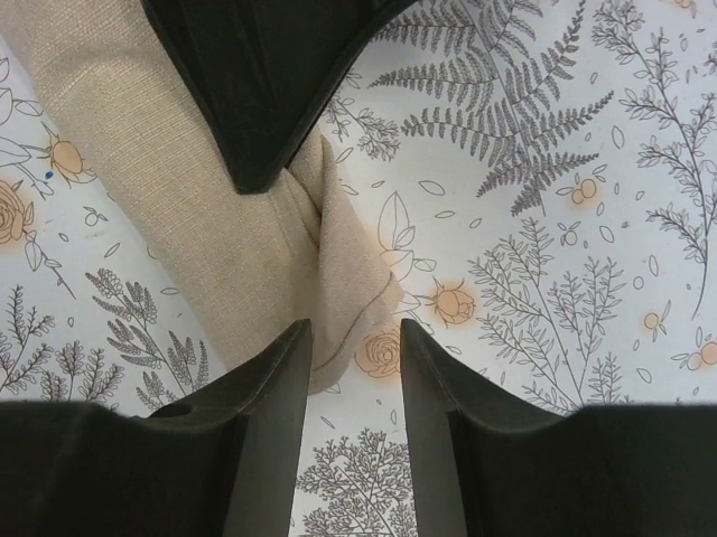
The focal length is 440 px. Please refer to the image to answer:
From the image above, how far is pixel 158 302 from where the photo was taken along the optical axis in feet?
0.617

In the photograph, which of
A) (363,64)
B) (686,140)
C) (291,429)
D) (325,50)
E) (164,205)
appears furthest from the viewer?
(686,140)

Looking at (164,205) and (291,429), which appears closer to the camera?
(291,429)

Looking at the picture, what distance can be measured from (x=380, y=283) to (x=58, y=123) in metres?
0.129

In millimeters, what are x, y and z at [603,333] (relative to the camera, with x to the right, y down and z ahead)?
(123, 31, 220)

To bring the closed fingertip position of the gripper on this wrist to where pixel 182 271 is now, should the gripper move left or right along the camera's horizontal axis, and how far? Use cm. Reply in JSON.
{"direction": "left", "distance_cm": 6.5}

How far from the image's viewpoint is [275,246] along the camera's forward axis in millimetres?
174

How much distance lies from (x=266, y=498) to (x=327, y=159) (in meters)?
0.132

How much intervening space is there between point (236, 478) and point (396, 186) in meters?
0.152

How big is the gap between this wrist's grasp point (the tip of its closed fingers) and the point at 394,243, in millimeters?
61

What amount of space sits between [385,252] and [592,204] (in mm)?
102

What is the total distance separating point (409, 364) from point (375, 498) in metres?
0.132

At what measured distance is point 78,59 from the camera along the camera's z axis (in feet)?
0.452

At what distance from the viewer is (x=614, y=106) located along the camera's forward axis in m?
0.200

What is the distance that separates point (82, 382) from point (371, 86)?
7.01 inches

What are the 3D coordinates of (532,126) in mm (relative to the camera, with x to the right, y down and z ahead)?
(78, -66, 197)

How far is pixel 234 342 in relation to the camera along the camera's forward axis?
0.585ft

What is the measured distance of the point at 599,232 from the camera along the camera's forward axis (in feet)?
0.690

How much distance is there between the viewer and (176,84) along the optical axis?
0.484ft

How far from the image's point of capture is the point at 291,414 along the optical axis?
0.107 m

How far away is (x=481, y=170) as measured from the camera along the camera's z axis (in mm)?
197

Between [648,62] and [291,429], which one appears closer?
[291,429]

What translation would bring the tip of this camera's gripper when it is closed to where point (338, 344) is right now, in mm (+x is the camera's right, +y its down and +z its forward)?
(-6, 7, 15)

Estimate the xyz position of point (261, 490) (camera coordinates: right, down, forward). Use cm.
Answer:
(-1.7, 3.7, 7.5)

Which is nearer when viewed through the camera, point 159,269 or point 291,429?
point 291,429

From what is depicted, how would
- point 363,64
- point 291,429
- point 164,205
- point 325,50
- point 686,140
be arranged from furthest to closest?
point 686,140, point 363,64, point 164,205, point 325,50, point 291,429

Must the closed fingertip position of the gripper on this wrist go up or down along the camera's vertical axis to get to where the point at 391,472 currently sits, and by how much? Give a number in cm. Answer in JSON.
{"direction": "down", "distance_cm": 8.0}
